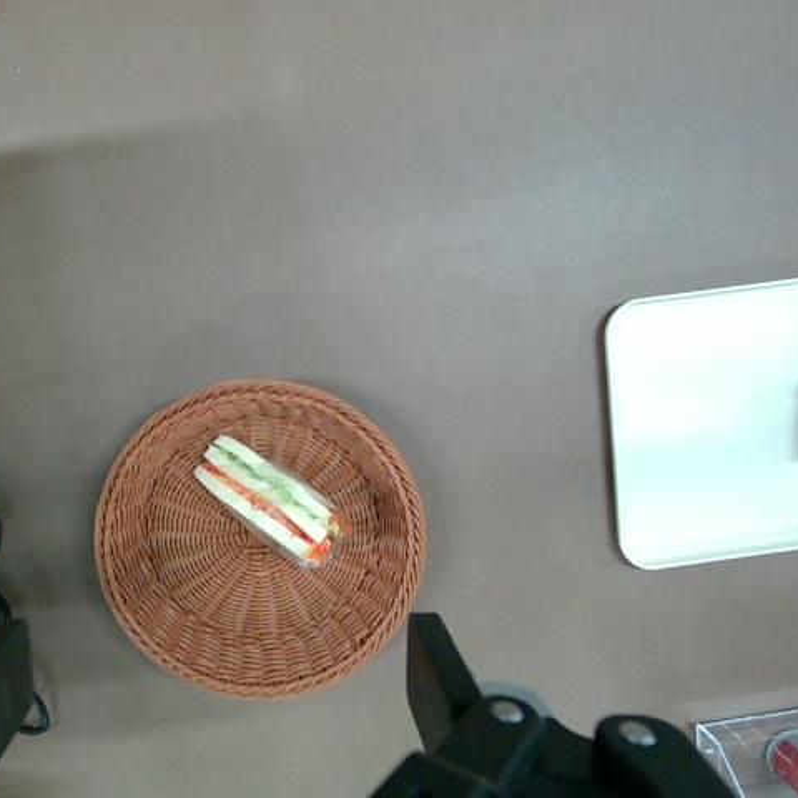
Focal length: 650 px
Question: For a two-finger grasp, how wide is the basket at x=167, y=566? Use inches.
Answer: 11.5 inches

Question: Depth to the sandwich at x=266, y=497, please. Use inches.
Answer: 20.7 inches

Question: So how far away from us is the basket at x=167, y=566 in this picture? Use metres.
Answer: 0.616 metres

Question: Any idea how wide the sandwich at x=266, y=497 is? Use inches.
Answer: 2.0 inches

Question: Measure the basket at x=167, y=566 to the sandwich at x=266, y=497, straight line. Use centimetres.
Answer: 15.7 centimetres

